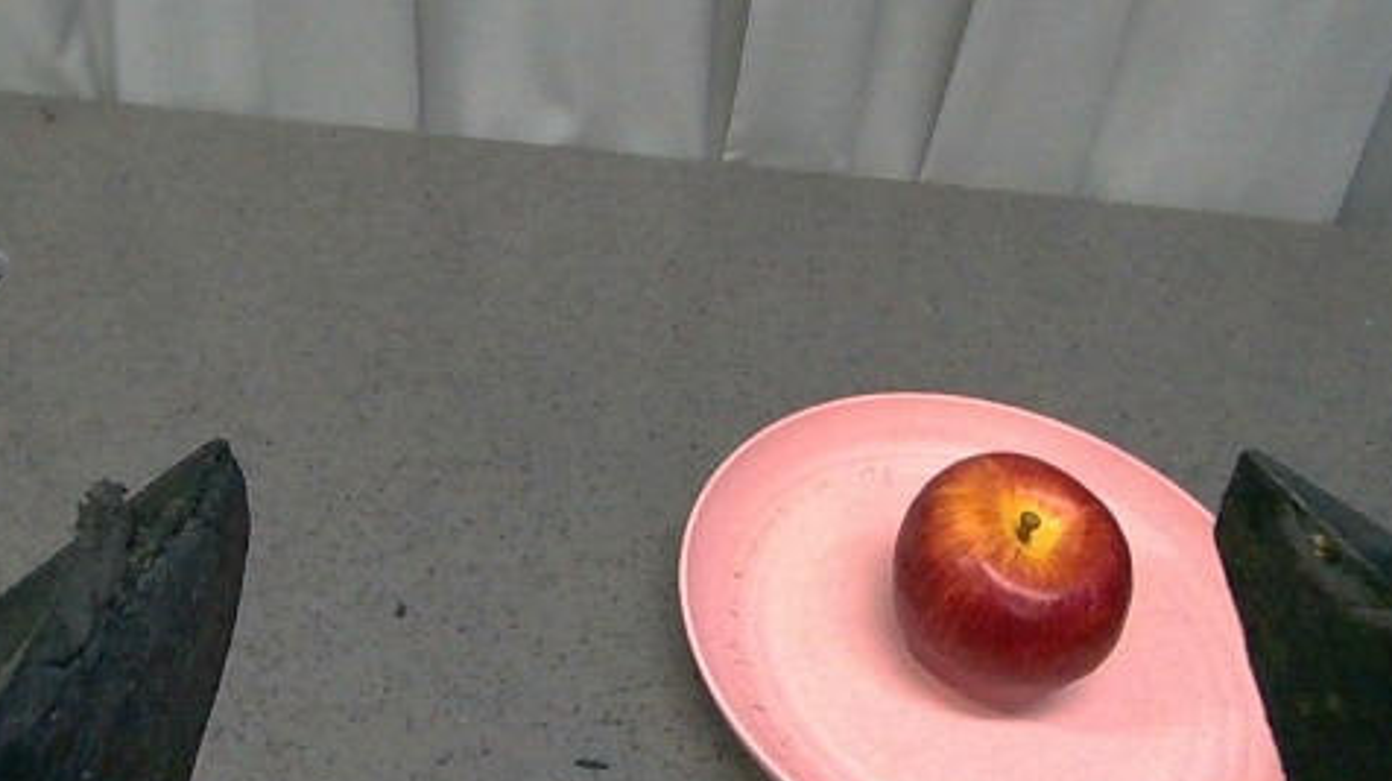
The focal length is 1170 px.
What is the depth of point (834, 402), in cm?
50.9
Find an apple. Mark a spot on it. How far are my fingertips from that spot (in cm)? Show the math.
Where the fingertips would meet: at (733, 484), depth: about 10.2 cm
Apple: at (1010, 574), depth: about 38.2 cm
Ahead = object depth - fingertip depth = 38.2 - 10.2 = 28.0 cm
Right of the fingertips: about 12.0 cm
Down from the fingertips: about 8.1 cm
Total distance = sqrt(ahead^2 + right^2 + down^2) = sqrt(28.0^2 + 12.0^2 + 8.1^2) = 31.5 cm
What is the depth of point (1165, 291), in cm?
66.1
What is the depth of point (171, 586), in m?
0.082
